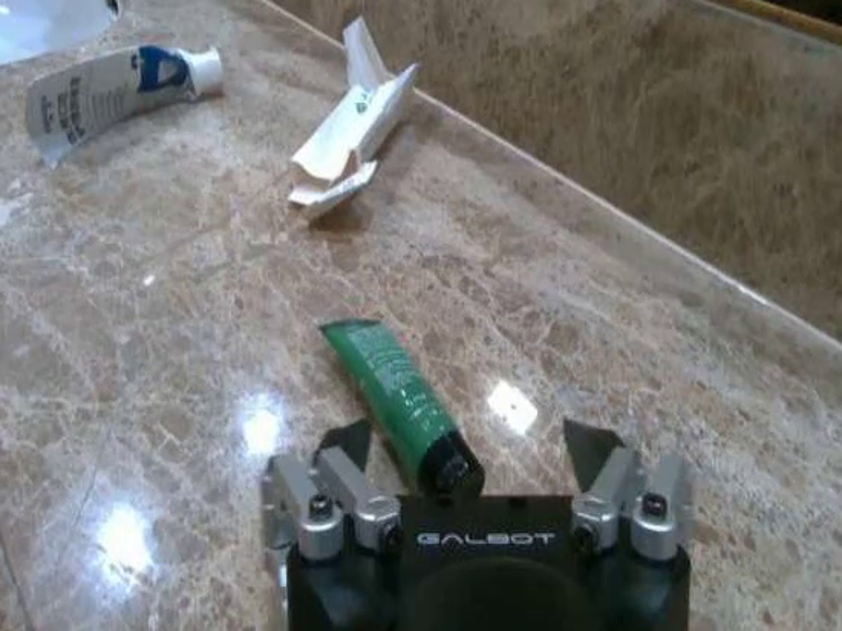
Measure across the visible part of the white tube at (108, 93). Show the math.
Physical size ≈ 14.7 cm
Edge pixels: (26, 128), (216, 50)
Size in pixels = √((216 - 26)² + (128 - 50)²) = 205 px
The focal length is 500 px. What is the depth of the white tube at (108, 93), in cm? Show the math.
Distance = focal length × physical size / size in pixels = 500 × 14.7 / 205 = 35.9 cm
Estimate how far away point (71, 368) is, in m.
0.237
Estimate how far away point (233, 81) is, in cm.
45.8
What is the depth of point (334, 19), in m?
0.542
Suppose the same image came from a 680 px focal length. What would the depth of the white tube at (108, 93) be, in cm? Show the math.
Distance = focal length × physical size / size in pixels = 680 × 14.7 / 205 = 48.8 cm
